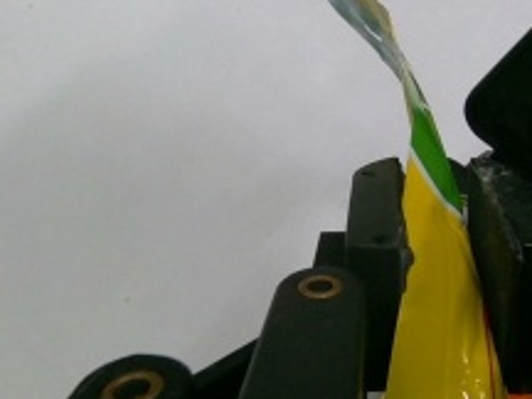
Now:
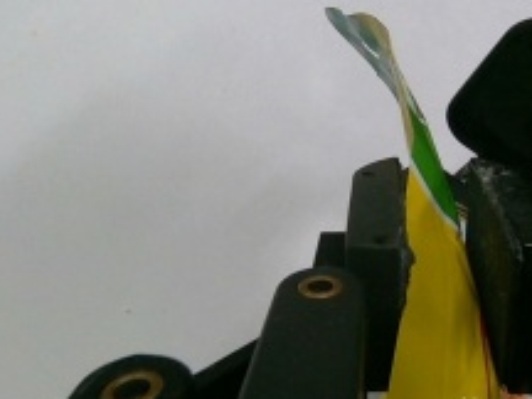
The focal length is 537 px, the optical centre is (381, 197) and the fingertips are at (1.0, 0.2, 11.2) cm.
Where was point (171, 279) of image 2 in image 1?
[171, 267]
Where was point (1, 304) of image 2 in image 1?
out of view
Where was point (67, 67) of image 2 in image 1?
[64, 43]
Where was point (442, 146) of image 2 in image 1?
[448, 135]
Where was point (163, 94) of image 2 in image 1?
[163, 75]
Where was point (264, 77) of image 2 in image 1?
[266, 61]
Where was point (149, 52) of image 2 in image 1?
[148, 31]
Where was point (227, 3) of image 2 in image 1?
out of view
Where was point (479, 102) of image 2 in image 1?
[500, 94]
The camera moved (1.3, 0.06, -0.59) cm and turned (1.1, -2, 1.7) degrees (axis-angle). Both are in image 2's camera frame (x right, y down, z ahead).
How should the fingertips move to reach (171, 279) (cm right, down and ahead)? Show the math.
Same point in image 1: (171, 267)
Lens distortion: small
Without the rotation = (171, 267) rotated by (-1.1, 2, -1.7) degrees = (194, 282)
Shift in x = 194 - 171 = 23 px
Pixels from centre = 194 - 381 = -187 px
Depth = (focal length * move right - pixels from centre * move ahead) / shift = (537 * 1.3 - (-187) * (-0.59)) / 23 = (698.1 - 110.33) / 23 = 587.77 / 23 = 25.6 cm
Right of the camera = (x - centre x) * depth / focal length = (171 - 381) * 25.6 / 537 = -10.0 cm
Down from the camera = (y - centre y) * depth / focal length = (279 - 197) * 25.6 / 537 = 3.9 cm
From the fingertips = (right, down, depth) - fingertips = (-10.0, 3.9, 25.6) - (1.0, 0.2, 11.2) = (-11.0, 3.7, 14.4) cm
Would closing now pinch that exact spot? no
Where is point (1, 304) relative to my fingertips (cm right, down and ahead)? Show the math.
Same point in image 1: out of view, so can't triangulate
Estimated depth: about 23.6 cm
Right of the camera: about -16.9 cm
Down from the camera: about 4.8 cm
From the fingertips = (right, down, depth) - fingertips = (-16.9, 4.8, 23.6) - (1.0, 0.2, 11.2) = (-17.9, 4.6, 12.4) cm
Would closing now pinch that exact spot? no
